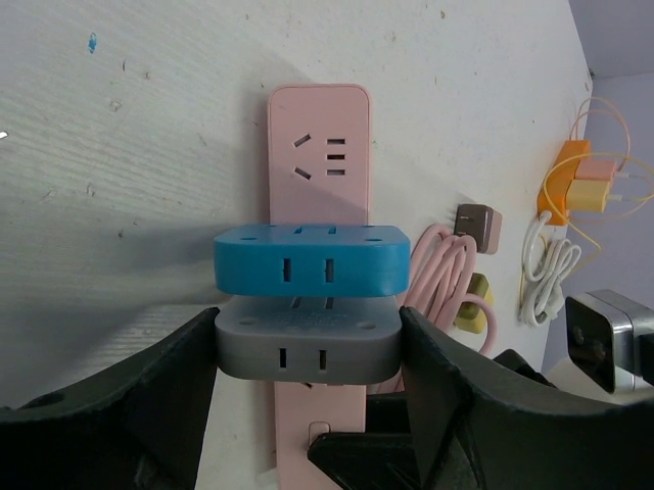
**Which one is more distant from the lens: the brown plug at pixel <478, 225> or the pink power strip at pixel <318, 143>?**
brown plug

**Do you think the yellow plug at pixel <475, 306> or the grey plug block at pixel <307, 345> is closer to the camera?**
grey plug block

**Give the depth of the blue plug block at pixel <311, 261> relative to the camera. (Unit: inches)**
4.7

